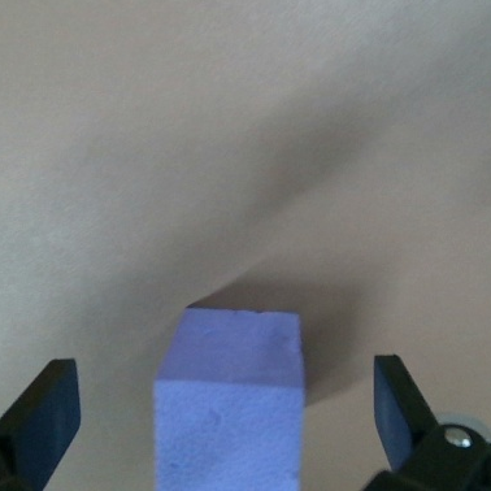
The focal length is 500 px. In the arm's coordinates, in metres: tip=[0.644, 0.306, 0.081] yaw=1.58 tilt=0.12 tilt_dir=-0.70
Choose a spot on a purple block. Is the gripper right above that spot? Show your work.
Purple block: at (229, 394)
Spot straight below the gripper: (249, 268)
Offset right in the picture ≈ -0.003 m
Offset up in the picture ≈ -0.031 m
Picture right, in the arm's axes = (cos(yaw), sin(yaw)) = (cos(1.58), sin(1.58)) = (-0.009, 1.000)
Picture up, in the arm's axes = (-sin(yaw), cos(yaw)) = (-1.000, -0.009)
Move = offset right × picture right + offset up × picture up = -0.003 × (-0.009, 1.000) + (-0.031) × (-1.000, -0.009) = (0.031, -0.003) m
Goal = tip + move = (0.644, 0.306) + (0.031, -0.003) = (0.675, 0.303) m
Distance to move = √(0.031² + (-0.003)²) = 0.031 m
Lined up (within 0.02 m)? 0.031 ≥ 0.02, so no
